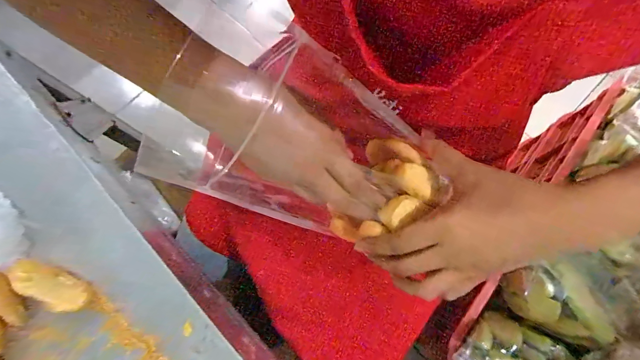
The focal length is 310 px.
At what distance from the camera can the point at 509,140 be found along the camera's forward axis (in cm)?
24.6

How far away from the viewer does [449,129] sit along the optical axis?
27.2cm

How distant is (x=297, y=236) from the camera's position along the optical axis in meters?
0.523

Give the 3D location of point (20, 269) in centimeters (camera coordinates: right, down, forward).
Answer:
(-33.3, 10.0, 34.4)

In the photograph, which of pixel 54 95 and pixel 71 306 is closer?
pixel 71 306

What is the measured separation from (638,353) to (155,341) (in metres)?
0.538

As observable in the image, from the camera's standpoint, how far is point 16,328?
1.154 feet

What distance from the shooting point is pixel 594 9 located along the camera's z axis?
21.2 cm

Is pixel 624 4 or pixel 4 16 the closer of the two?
pixel 624 4

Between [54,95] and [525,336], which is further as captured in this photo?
[54,95]

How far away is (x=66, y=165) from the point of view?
38.13 inches

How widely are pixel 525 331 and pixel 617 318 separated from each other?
10.9 cm

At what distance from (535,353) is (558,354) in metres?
0.030

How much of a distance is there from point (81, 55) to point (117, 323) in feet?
2.561

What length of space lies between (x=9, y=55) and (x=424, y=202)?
2.171 feet

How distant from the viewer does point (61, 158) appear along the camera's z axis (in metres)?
0.957

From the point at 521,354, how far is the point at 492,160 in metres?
0.301

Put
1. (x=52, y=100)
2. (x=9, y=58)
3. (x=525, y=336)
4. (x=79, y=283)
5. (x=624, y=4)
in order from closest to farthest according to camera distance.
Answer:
(x=624, y=4) < (x=79, y=283) < (x=525, y=336) < (x=9, y=58) < (x=52, y=100)

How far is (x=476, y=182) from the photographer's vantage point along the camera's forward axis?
0.259 metres

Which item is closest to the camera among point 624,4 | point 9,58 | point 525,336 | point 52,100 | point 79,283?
point 624,4

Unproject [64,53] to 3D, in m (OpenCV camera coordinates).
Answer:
(-0.609, -0.301, 0.737)

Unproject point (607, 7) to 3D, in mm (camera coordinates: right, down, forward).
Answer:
(196, -117, 207)

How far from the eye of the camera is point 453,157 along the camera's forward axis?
27.3cm
